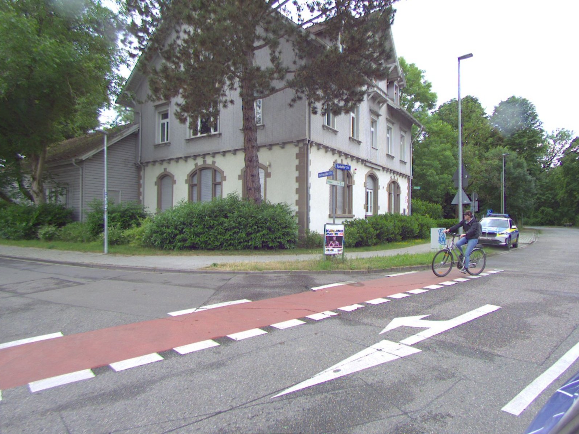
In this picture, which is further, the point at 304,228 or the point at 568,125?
the point at 568,125

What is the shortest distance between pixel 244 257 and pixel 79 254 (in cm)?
637

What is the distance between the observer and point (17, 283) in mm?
8335

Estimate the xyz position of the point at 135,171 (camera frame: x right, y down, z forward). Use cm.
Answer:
(-1021, -294, 2355)

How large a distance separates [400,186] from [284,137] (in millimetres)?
13982

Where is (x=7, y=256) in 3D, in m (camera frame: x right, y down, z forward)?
(-10.71, 1.43, 13.34)

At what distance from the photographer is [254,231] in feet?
44.8

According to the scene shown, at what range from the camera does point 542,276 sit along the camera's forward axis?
9294mm

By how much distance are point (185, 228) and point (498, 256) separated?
12.5 metres

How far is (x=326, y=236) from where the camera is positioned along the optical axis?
10.8m

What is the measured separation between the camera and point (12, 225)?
1903 centimetres

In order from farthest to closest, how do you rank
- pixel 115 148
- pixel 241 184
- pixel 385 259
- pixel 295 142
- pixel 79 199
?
pixel 115 148, pixel 79 199, pixel 241 184, pixel 295 142, pixel 385 259

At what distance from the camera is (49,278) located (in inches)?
349

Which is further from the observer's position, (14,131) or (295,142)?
(14,131)

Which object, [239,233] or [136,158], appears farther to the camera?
[136,158]

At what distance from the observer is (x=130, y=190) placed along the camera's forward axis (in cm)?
2325

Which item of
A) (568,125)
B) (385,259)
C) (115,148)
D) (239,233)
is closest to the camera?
(385,259)

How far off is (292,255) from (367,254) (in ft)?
9.53

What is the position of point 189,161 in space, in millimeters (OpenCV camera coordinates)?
(-5807, -3115, 20700)

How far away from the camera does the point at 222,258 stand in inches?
469

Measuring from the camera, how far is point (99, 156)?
70.8 ft

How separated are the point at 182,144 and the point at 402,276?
15.7m

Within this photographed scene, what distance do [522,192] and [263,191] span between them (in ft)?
140
